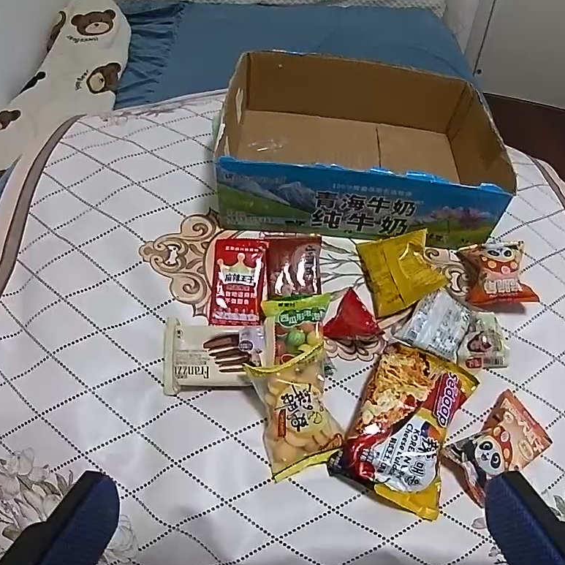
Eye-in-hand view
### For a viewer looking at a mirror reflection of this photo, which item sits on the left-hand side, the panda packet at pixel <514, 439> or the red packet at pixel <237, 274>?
The panda packet

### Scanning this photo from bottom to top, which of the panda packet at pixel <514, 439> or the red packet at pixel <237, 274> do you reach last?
The red packet

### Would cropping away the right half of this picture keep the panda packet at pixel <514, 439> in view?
No

